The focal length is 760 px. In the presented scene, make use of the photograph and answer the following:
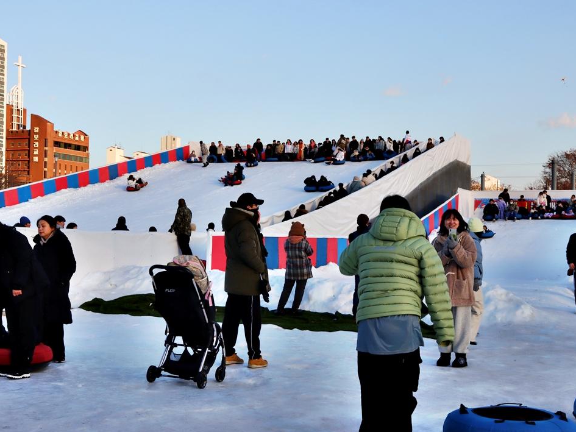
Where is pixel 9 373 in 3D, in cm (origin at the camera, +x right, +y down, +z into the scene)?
(-267, 151, 722)

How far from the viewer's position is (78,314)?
12.9 metres

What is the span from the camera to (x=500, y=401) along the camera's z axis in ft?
21.8

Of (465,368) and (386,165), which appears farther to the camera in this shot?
(386,165)

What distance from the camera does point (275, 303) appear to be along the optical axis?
45.1ft

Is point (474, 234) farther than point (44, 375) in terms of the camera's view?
Yes

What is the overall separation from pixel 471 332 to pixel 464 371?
686 millimetres

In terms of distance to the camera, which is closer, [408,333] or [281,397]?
[408,333]

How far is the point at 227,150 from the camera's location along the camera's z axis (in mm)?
35428

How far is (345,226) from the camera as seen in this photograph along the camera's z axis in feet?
78.1

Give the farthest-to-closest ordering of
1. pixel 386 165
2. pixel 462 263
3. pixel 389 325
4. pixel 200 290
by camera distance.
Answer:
pixel 386 165 → pixel 462 263 → pixel 200 290 → pixel 389 325

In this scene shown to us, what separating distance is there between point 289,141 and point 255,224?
28.2 m

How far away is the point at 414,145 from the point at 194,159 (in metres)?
10.2

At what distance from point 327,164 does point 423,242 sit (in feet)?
95.6

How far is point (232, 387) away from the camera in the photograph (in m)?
7.03

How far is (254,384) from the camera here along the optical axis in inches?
282

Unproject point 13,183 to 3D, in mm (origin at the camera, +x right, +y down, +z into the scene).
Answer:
(-28629, -3376, 78738)

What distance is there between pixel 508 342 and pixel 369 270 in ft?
20.4

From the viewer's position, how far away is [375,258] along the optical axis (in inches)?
189

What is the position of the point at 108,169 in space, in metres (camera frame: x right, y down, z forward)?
(-7.57, -1.99, 32.04)

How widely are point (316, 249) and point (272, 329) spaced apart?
583cm

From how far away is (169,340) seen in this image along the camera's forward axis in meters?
7.30

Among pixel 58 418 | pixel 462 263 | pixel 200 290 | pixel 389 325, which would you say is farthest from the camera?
pixel 462 263
